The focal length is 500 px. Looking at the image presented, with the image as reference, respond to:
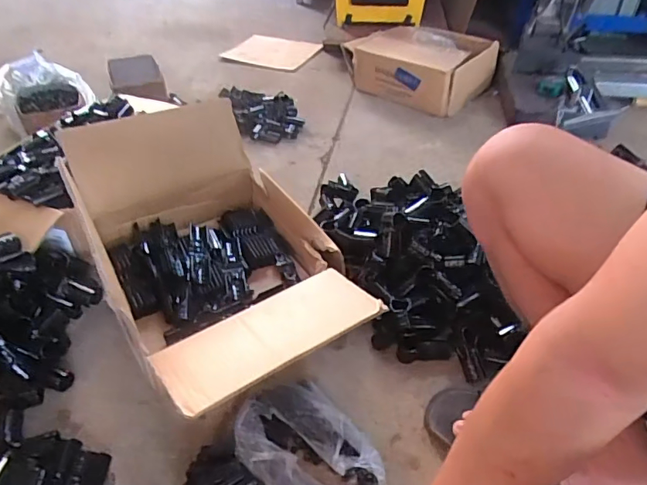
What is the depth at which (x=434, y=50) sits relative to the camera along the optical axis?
4.718 ft

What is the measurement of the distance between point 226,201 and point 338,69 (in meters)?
0.939

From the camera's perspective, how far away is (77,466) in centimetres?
65.2

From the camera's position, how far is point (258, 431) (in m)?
0.672

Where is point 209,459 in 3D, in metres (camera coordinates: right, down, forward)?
(-0.149, 0.285, 0.657)

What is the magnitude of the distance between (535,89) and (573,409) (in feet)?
4.091

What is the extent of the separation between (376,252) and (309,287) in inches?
6.03

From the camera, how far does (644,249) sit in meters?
0.315

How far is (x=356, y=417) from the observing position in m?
0.720

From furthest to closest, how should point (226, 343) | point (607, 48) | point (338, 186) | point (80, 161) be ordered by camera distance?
point (607, 48) → point (338, 186) → point (80, 161) → point (226, 343)

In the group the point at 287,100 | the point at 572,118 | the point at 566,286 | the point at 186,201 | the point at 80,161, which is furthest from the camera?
the point at 287,100

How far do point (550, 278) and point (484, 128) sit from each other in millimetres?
971

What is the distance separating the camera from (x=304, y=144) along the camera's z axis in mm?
1307

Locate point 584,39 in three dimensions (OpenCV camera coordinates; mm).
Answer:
(922, -718, 1770)

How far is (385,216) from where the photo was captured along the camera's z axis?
2.852 ft

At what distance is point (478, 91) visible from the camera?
4.779 ft

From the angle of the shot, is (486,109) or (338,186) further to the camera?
(486,109)

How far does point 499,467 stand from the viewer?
0.394 metres

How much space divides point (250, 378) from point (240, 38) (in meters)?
1.848

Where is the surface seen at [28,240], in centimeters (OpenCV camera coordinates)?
(-51.4, -0.3, 87.2)

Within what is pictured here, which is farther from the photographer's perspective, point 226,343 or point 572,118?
point 572,118

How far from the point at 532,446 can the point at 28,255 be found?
0.811 metres

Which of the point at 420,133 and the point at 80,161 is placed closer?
the point at 80,161
